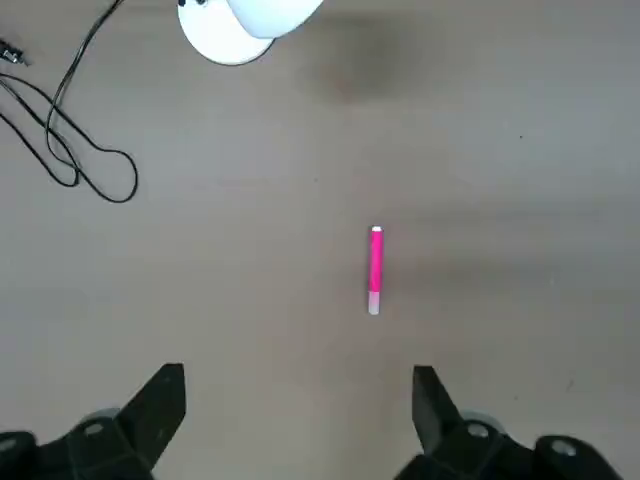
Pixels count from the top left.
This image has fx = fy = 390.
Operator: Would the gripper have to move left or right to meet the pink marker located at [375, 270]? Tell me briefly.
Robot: Right.
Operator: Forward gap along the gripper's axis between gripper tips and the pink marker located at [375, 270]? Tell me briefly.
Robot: Approximately 16.6 inches.
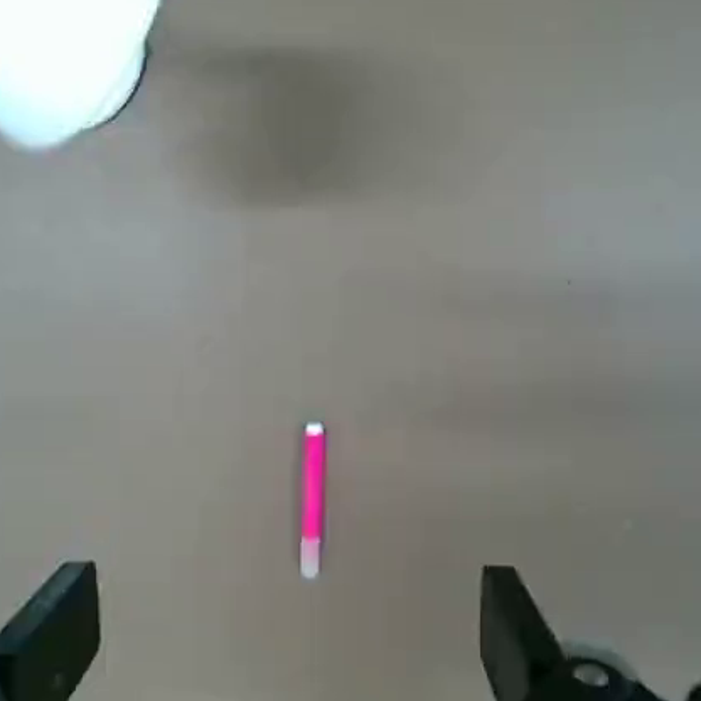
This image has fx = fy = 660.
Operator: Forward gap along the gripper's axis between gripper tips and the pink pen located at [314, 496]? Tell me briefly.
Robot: Approximately 15.0 inches.
